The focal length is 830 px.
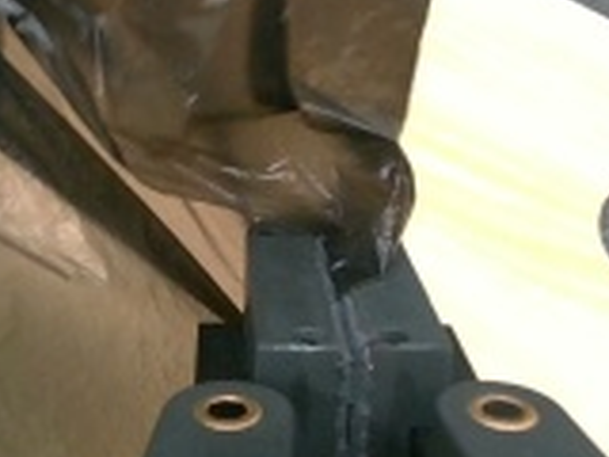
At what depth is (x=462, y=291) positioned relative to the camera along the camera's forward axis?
0.959 feet

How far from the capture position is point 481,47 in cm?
34.5

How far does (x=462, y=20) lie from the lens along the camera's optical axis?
35.2cm

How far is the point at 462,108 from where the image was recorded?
329 mm

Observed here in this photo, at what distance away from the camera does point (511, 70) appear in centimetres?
34.2

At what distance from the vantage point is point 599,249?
1.001 feet

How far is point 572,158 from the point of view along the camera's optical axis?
32.4 cm

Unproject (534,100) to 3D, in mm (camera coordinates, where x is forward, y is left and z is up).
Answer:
(335, -90, 51)

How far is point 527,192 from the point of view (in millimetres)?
314

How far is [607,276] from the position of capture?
0.984ft
